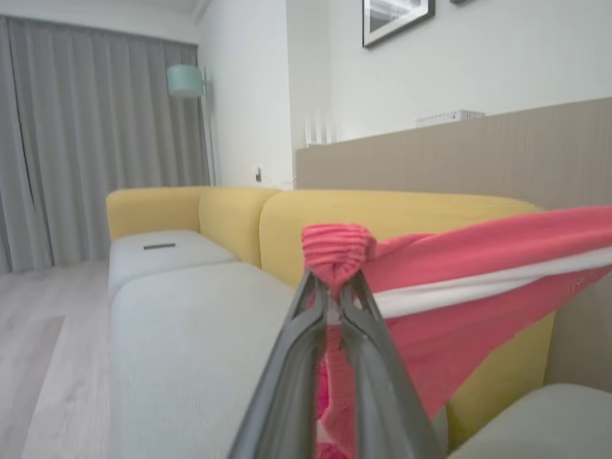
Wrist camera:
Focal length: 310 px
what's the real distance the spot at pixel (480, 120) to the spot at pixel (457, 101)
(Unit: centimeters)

Close to 40.5 cm.

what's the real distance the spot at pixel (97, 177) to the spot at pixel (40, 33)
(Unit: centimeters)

Close to 122.0 cm.

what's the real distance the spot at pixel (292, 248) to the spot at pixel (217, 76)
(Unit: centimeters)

Close to 225.0 cm.

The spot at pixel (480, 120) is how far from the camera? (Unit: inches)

I'd say 32.9 in.

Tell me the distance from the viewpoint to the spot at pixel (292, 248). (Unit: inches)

47.2 in from the camera.

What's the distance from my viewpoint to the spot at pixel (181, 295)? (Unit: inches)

Maybe 39.5 in.

